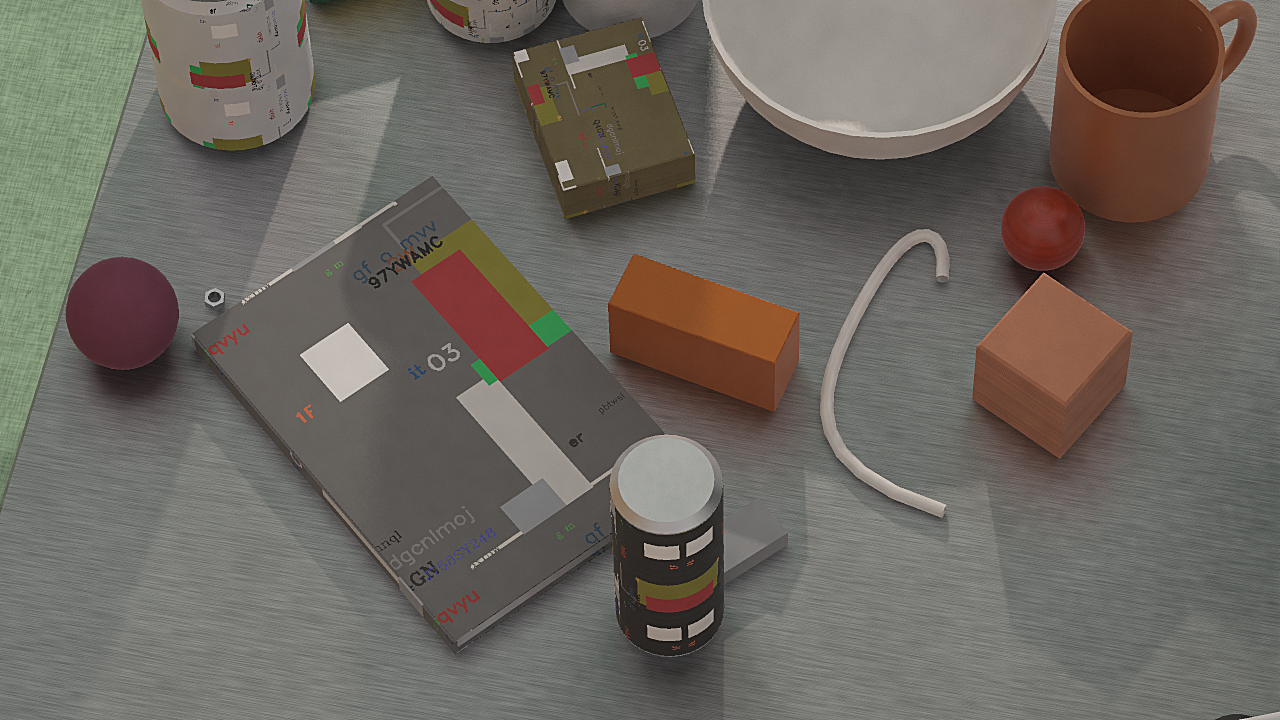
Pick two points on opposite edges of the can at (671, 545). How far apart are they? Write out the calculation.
Physical size ≈ 5.2 cm
Edges: (612, 547), (723, 544)
Size in pixels = √((723 - 612)² + (547 - 544)²) = 111 px
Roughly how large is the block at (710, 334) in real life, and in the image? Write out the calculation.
Physical size ≈ 9.9 cm
Edges: (611, 298), (796, 365)
Size in pixels = √((796 - 611)² + (365 - 298)²) = 197 px
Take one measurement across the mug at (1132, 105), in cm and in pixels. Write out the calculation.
Physical size ≈ 8.1 cm
Edges: (1054, 98), (1215, 114)
Size in pixels = √((1215 - 1054)² + (114 - 98)²) = 162 px
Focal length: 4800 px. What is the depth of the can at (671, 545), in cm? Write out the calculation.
Depth = focal length × physical size / size in pixels = 4800 × 5.2 / 111 = 224.9 cm
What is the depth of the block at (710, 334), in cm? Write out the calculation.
Depth = focal length × physical size / size in pixels = 4800 × 9.9 / 197 = 241.2 cm
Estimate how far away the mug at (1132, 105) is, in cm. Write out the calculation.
Depth = focal length × physical size / size in pixels = 4800 × 8.1 / 162 = 240.0 cm
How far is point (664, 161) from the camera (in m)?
2.452
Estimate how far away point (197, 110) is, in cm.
246.0
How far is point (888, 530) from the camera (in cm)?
237.3
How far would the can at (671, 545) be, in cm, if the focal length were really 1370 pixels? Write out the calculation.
Depth = focal length × physical size / size in pixels = 1370 × 5.2 / 111 = 64.2 cm
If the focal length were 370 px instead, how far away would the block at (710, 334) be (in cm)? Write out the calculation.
Depth = focal length × physical size / size in pixels = 370 × 9.9 / 197 = 18.6 cm
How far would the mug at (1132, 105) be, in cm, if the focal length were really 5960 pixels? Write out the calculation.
Depth = focal length × physical size / size in pixels = 5960 × 8.1 / 162 = 298.0 cm
